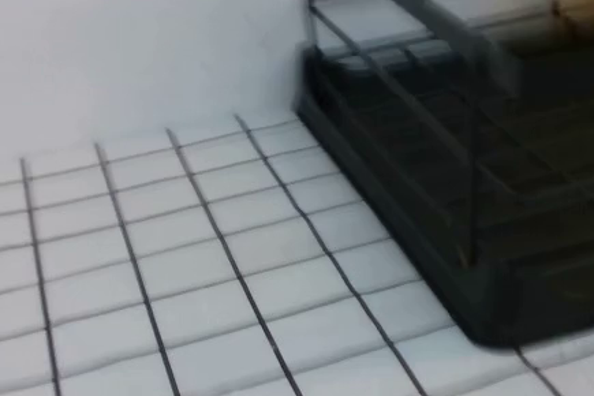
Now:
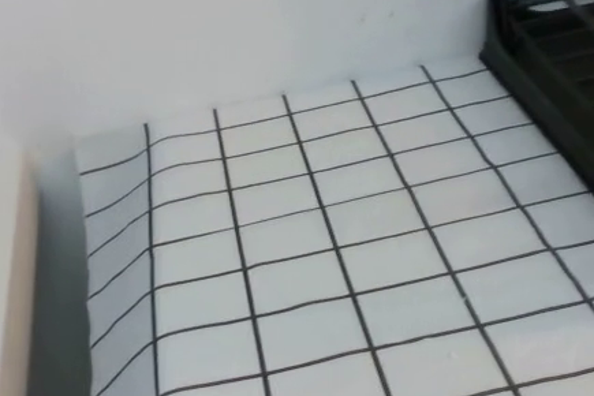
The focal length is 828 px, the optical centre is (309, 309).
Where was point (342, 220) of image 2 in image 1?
[153, 272]
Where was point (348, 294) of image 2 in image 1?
[158, 349]
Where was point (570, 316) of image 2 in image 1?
[372, 360]
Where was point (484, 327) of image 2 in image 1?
[292, 375]
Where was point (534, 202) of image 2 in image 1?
[341, 249]
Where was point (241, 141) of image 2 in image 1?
[49, 192]
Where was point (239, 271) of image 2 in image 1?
[42, 330]
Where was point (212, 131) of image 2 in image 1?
[18, 182]
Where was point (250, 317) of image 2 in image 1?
[52, 379]
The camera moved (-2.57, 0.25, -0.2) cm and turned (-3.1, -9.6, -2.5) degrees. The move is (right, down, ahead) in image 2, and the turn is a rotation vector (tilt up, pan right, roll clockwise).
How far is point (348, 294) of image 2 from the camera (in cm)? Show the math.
In image 1: (158, 349)
Lens distortion: small
Without the rotation = (158, 349) rotated by (3.1, 9.6, 2.5) degrees = (298, 300)
Disparity in x = 298 - 348 = -50 px
Pixels from centre = 298 - 309 = -11 px
Depth = (focal length * move right - pixels from centre * move ahead) / disparity = (828 * (-2.57) - (-11) * (-0.2)) / (-50) = (-2127.96 - 2.2) / (-50) = -2130.16 / (-50) = 42.6 cm
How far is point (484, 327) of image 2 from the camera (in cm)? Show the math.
In image 1: (292, 375)
Lens distortion: small
Without the rotation = (292, 375) rotated by (3.1, 9.6, 2.5) degrees = (430, 333)
Disparity in x = 430 - 484 = -54 px
Pixels from centre = 430 - 309 = 121 px
Depth = (focal length * move right - pixels from centre * move ahead) / disparity = (828 * (-2.57) - 121 * (-0.2)) / (-54) = (-2127.96 - (-24.2)) / (-54) = -2103.76 / (-54) = 39.0 cm
